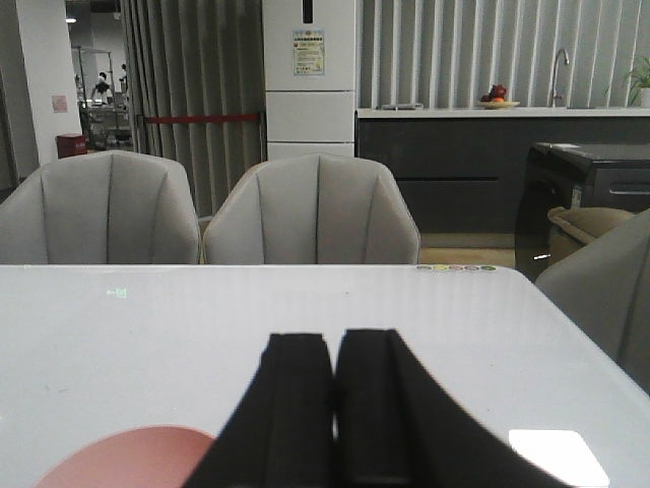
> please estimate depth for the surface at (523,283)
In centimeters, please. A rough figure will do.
around 82 centimeters
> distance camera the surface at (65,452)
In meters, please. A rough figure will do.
around 0.44 meters
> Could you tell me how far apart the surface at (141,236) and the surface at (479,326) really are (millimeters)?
around 824 millimeters
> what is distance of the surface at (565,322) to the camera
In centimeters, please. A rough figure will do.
around 68 centimeters
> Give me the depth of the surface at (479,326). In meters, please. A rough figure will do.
around 0.67 meters
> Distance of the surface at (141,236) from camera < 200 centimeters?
yes
